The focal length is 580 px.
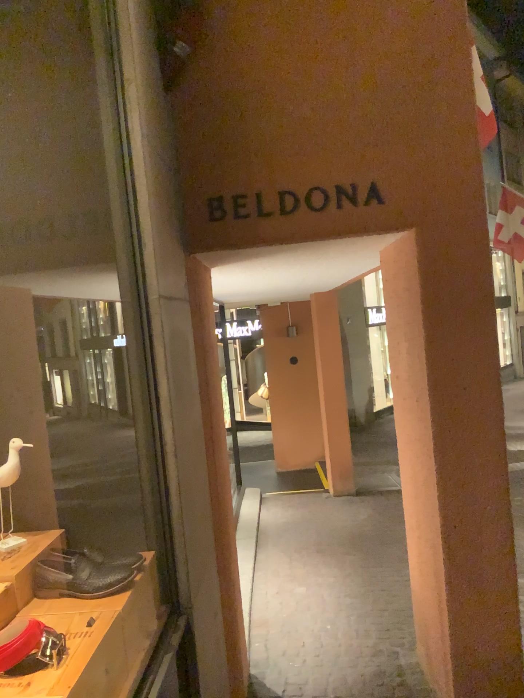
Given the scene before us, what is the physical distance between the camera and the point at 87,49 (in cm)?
179

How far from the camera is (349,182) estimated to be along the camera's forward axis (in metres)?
2.32

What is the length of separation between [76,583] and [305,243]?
1.51 m

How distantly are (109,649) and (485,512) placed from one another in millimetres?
1589

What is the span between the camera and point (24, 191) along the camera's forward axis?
71.5 inches

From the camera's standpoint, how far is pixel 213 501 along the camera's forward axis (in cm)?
263

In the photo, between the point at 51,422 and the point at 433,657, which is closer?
the point at 51,422

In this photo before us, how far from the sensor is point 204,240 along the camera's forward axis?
2342 mm

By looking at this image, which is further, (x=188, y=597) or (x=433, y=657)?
(x=433, y=657)

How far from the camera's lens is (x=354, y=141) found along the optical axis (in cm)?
231

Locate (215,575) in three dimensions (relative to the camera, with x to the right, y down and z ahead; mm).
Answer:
(-195, 1011, 2510)

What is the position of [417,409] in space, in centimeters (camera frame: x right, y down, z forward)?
(65, 28, 241)

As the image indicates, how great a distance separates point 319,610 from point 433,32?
3311 millimetres

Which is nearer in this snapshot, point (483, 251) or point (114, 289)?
point (114, 289)

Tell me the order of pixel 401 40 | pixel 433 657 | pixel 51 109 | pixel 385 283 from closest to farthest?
pixel 51 109 < pixel 401 40 < pixel 433 657 < pixel 385 283

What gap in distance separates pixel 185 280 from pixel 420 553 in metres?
1.51

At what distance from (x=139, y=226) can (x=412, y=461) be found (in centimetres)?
151

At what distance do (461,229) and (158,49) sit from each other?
135cm

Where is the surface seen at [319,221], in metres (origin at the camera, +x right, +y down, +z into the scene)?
(0.23, -0.48, 2.33)

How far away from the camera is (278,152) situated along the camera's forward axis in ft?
7.60

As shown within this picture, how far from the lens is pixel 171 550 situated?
6.14 feet

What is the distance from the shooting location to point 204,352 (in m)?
2.44

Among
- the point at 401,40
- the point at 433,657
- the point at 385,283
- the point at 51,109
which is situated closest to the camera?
the point at 51,109
